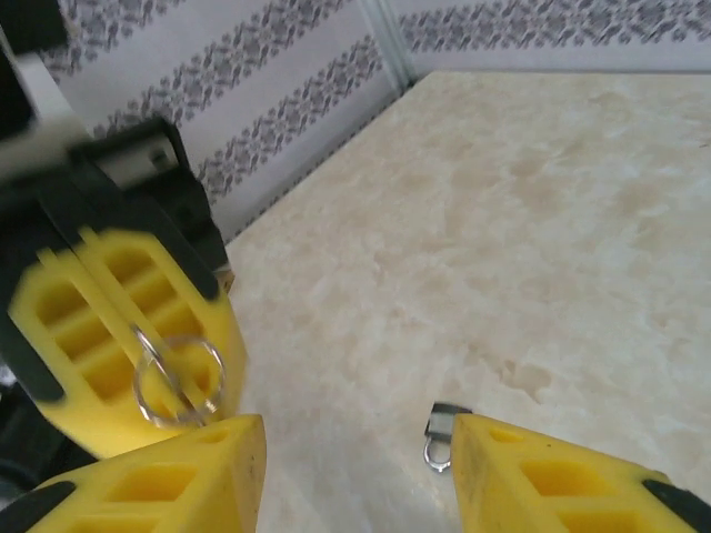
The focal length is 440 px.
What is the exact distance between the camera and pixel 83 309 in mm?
114

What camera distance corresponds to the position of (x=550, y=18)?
1.925 ft

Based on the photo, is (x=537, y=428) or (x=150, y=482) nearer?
(x=150, y=482)

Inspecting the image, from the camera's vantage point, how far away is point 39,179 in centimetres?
13.4

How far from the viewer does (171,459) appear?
0.233 ft

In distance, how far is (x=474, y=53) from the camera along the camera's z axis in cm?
72.5

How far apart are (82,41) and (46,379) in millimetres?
656

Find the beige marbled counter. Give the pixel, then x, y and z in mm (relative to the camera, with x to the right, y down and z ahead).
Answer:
(533, 222), at (185, -51, 454)

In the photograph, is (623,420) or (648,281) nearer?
(623,420)

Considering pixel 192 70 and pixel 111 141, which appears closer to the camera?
pixel 111 141

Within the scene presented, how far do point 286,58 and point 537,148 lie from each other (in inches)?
18.03

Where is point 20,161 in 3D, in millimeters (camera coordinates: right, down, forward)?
(-107, -35, 138)

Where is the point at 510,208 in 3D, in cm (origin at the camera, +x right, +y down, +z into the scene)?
(17.2, -7.0, 48.5)

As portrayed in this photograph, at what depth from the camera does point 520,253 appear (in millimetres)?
435

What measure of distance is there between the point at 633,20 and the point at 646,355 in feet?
1.399

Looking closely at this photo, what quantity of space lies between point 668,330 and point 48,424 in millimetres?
528

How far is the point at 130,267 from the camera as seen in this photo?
0.121 metres

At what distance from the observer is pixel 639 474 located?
6.6 cm
